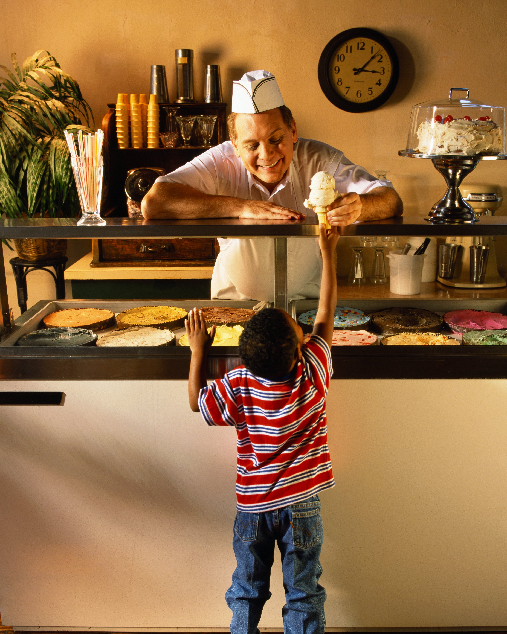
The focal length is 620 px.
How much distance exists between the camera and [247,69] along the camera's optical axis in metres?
3.56

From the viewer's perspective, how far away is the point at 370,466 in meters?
1.76

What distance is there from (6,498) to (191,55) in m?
2.59

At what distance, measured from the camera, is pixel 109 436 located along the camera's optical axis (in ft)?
5.83

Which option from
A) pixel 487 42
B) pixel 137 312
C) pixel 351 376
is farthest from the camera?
pixel 487 42

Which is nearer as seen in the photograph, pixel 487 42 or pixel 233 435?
pixel 233 435

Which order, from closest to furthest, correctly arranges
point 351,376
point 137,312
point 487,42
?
point 351,376 < point 137,312 < point 487,42

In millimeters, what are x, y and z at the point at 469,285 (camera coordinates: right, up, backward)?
(1150, 166, -3271)

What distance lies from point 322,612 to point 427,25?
312 cm

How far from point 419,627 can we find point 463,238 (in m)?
2.37

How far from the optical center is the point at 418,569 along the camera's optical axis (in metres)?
1.82

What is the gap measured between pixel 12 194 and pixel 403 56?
2.23 m

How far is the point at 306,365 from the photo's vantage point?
4.84ft

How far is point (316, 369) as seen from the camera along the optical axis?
1486 mm

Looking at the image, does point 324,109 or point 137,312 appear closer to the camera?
point 137,312

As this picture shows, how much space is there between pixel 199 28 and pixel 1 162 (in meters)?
1.33

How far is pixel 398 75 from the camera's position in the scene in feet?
11.5

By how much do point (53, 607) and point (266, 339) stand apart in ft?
3.88

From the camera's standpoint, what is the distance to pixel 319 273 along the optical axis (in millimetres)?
2076

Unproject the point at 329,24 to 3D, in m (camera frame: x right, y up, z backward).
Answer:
(0.42, 1.61, -3.47)

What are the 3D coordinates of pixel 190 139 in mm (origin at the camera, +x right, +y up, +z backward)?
(-345, 970, -3453)

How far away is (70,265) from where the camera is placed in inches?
148

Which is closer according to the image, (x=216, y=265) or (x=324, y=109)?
(x=216, y=265)
